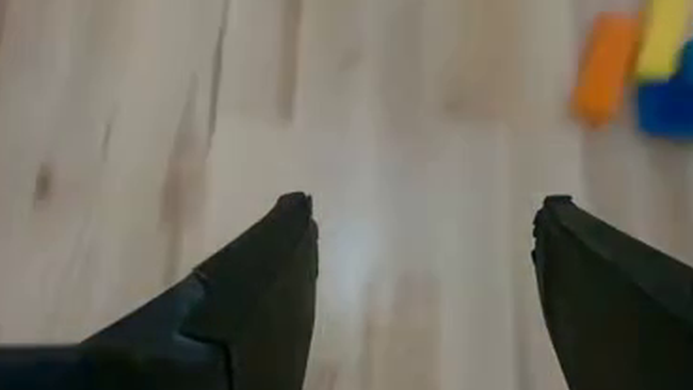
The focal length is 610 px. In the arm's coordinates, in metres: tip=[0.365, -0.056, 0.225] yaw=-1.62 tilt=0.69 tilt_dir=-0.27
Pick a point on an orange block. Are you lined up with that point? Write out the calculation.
Orange block: at (612, 49)
Going straight down, the gripper lands at: (318, 288)
Gap right in the picture: about 0.182 m
Gap up in the picture: about 0.145 m
Picture right, in the arm's axes = (cos(yaw), sin(yaw)) = (cos(-1.62), sin(-1.62)) = (-0.049, -0.999)
Picture up, in the arm's axes = (-sin(yaw), cos(yaw)) = (0.999, -0.049)
Move = gap right * picture right + gap up * picture up = 0.182 * (-0.049, -0.999) + 0.145 * (0.999, -0.049) = (0.136, -0.189) m
Goal = tip + move = (0.365, -0.056) + (0.136, -0.189) = (0.501, -0.245) m
Distance to move = sqrt(0.136^2 + (-0.189)^2) = 0.233 m
Lined up (within 0.02 m)? 0.233 >= 0.02, so no
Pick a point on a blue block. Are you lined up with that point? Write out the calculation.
Blue block: at (688, 112)
Going straight down, the gripper lands at: (318, 288)
Gap right in the picture: about 0.221 m
Gap up in the picture: about 0.103 m
Picture right, in the arm's axes = (cos(yaw), sin(yaw)) = (cos(-1.62), sin(-1.62)) = (-0.049, -0.999)
Picture up, in the arm's axes = (-sin(yaw), cos(yaw)) = (0.999, -0.049)
Move = gap right * picture right + gap up * picture up = 0.221 * (-0.049, -0.999) + 0.103 * (0.999, -0.049) = (0.092, -0.226) m
Goal = tip + move = (0.365, -0.056) + (0.092, -0.226) = (0.457, -0.282) m
Distance to move = sqrt(0.092^2 + (-0.226)^2) = 0.244 m
Lined up (within 0.02 m)? 0.244 >= 0.02, so no
